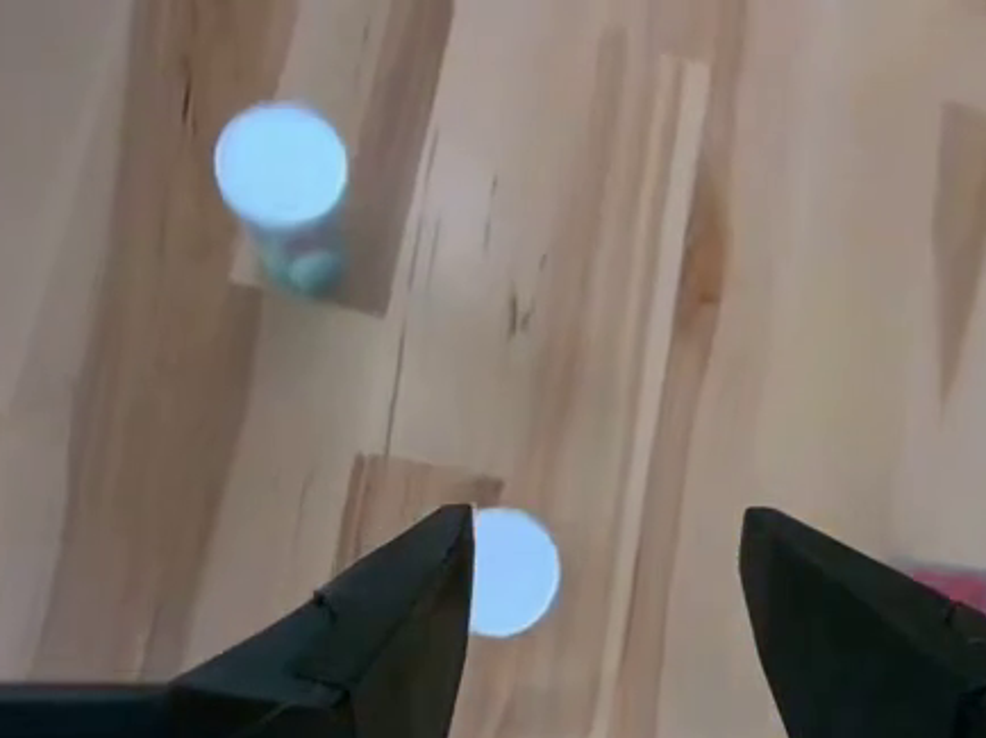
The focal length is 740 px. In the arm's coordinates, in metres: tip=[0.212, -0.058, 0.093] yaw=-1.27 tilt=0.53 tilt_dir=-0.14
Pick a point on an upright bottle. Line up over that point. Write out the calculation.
Upright bottle: at (512, 566)
Spot straight below the gripper: (541, 534)
Error right in the picture ≈ -0.006 m
Error up in the picture ≈ -0.007 m
Picture right, in the arm's axes = (cos(yaw), sin(yaw)) = (cos(-1.27), sin(-1.27)) = (0.296, -0.955)
Picture up, in the arm's axes = (-sin(yaw), cos(yaw)) = (0.955, 0.296)
Move = error right * picture right + error up * picture up = -0.006 * (0.296, -0.955) + (-0.007) * (0.955, 0.296) = (-0.008, 0.004) m
Goal = tip + move = (0.212, -0.058) + (-0.008, 0.004) = (0.204, -0.054) m
Distance to move = sqrt((-0.008)^2 + 0.004^2) = 0.009 m
Lined up before moving (within 0.02 m)? 0.009 < 0.02, so yes
